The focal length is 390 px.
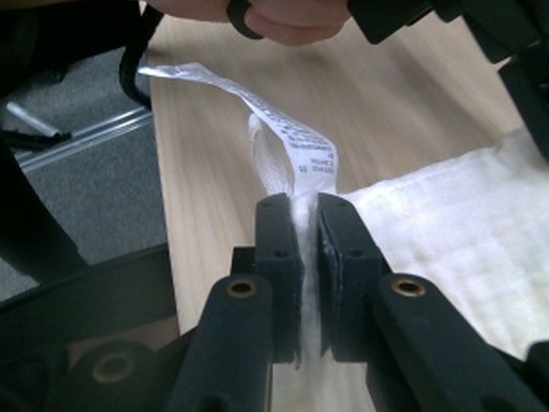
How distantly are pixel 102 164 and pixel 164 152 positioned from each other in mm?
1051

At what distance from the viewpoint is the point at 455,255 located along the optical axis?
135 millimetres

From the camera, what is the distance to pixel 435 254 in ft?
0.443

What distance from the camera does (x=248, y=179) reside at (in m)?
0.175

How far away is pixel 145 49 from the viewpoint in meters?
0.252

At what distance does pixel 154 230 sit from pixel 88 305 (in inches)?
26.13

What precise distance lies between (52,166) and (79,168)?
10.4cm

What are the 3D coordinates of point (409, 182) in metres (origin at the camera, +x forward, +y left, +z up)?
(0.156, -0.054, 0.009)

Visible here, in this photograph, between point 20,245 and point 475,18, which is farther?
point 20,245

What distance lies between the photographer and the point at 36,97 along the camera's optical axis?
140.0 cm

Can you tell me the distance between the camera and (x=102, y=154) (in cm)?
116.4

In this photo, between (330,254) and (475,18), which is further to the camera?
(475,18)

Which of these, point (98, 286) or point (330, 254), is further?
point (98, 286)

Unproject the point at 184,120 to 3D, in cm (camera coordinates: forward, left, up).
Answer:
(20.6, 4.8, 4.6)

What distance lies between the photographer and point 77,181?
1127 mm

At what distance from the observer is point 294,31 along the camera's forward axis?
16.4cm

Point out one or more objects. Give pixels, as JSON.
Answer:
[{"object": "white printed label", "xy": [282, 123]}]

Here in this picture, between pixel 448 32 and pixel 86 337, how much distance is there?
1.067 feet
